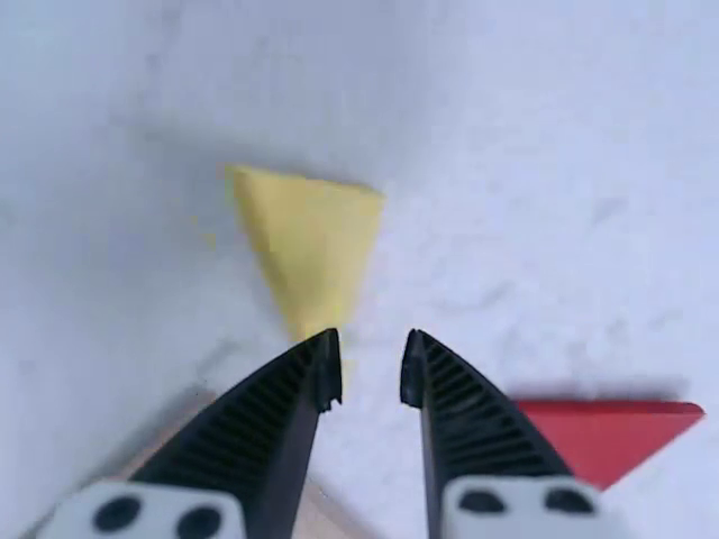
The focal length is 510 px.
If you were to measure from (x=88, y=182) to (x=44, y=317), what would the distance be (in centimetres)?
5.1

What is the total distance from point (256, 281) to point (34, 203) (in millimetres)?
72

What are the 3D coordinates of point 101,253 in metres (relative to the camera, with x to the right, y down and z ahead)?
(-0.087, -0.005, 0.164)

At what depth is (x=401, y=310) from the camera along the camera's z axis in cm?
17.4

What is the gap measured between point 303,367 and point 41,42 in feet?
0.400

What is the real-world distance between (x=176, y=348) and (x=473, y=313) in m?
0.103

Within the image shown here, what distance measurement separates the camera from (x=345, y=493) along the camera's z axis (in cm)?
19.7

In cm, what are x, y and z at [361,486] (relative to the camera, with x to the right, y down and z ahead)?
(-0.4, 8.4, 19.7)

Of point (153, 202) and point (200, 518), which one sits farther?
point (153, 202)

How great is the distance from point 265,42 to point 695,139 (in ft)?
0.441

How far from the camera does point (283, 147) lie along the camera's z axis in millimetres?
156

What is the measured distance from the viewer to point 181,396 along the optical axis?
7.17 inches

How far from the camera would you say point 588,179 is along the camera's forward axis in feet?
0.528

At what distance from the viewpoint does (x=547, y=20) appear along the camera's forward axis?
14.6cm

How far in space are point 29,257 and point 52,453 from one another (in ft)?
0.252

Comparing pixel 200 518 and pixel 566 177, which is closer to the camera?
pixel 200 518

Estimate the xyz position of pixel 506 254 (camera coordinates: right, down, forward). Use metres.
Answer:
(0.045, -0.005, 0.168)

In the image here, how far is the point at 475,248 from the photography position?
0.167 metres

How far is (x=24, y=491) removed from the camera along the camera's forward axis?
19.4 cm

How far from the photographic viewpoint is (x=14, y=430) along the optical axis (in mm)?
186

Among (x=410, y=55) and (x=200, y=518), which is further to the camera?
(x=410, y=55)
